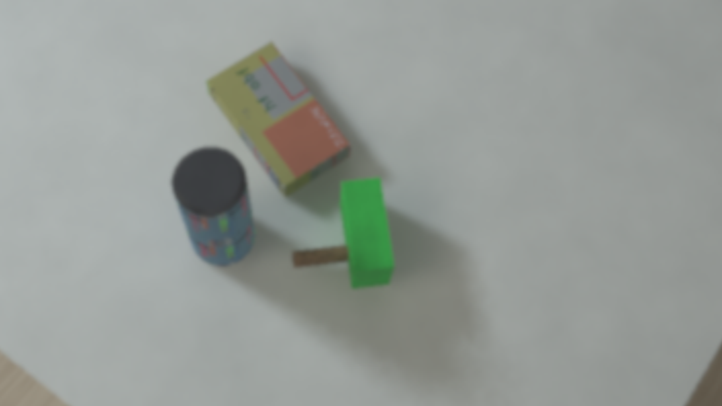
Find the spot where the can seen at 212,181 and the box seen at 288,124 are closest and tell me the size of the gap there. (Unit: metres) 0.034
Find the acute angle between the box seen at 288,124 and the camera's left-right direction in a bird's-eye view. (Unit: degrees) 54
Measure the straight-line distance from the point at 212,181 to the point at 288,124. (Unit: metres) 0.149
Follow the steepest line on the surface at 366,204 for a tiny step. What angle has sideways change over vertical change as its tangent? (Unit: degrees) 90
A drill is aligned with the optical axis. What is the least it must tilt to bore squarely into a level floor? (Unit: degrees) 20
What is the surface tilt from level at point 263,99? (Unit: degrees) 0
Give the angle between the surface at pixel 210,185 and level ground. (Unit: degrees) 0
